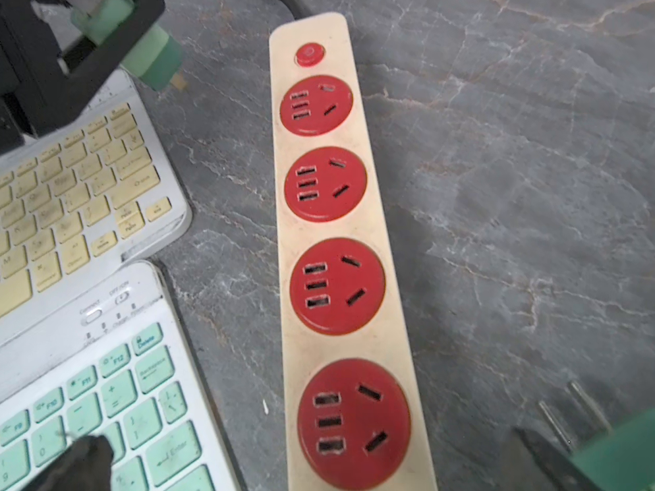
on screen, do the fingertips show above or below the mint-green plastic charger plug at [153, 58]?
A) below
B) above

A) below

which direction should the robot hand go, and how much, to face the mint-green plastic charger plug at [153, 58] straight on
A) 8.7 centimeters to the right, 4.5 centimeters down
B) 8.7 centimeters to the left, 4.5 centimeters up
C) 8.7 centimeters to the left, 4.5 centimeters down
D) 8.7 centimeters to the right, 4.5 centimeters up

B) 8.7 centimeters to the left, 4.5 centimeters up

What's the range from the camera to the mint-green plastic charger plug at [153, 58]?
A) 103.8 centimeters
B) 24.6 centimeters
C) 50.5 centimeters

B) 24.6 centimeters

